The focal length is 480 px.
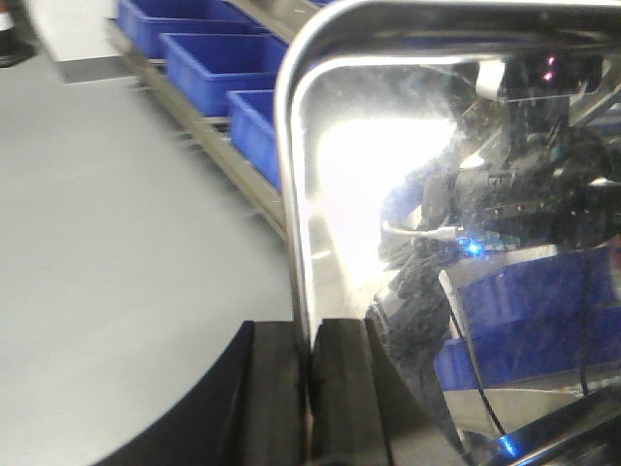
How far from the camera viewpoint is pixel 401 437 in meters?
0.081

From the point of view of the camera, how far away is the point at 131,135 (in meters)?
2.078

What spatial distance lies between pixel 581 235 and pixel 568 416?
0.099 m

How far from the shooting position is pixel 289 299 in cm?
151.0

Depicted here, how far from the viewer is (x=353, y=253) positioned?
0.167 m

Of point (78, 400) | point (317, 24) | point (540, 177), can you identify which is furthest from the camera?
point (78, 400)

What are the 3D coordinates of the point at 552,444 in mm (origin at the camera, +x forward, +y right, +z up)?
(250, 131, -119)

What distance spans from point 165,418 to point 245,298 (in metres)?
1.347

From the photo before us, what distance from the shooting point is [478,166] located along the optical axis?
0.187 m

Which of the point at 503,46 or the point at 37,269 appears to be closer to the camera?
the point at 503,46

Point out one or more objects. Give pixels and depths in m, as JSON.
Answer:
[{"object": "floor", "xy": [116, 244], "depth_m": 1.662}, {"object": "silver tray", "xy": [388, 175], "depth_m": 0.173}]

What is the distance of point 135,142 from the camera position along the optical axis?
6.780 feet

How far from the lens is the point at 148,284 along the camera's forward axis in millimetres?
1432

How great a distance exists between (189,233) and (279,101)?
64.22 inches

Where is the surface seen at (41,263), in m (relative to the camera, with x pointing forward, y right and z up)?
(1.544, -0.818, -0.162)

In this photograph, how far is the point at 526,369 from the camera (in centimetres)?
24.5

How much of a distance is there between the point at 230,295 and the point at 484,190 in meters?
1.274

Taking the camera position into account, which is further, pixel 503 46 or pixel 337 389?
pixel 503 46
